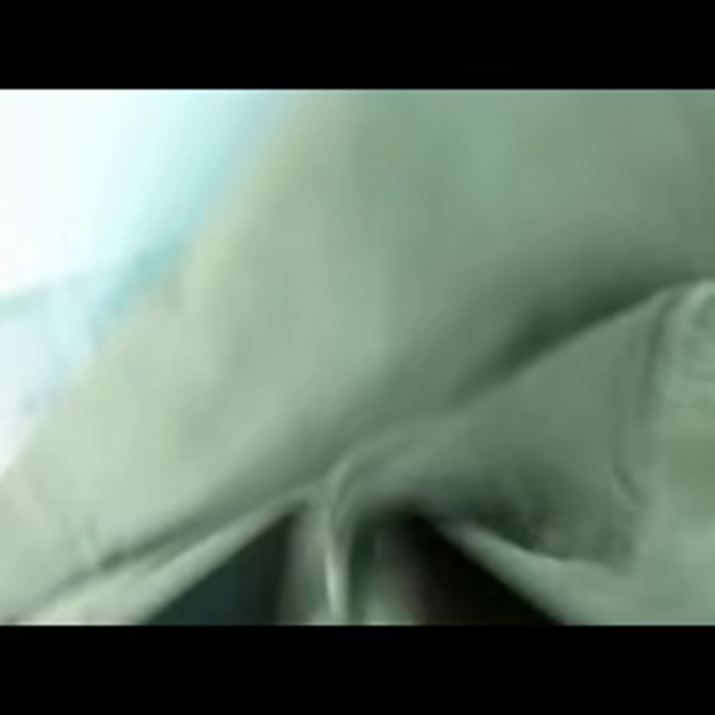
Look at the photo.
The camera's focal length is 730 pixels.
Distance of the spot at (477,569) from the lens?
About 0.122 m.
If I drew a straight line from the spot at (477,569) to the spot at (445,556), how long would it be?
About 0.007 m.
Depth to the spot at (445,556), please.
About 0.128 m.
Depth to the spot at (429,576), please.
About 0.121 m.
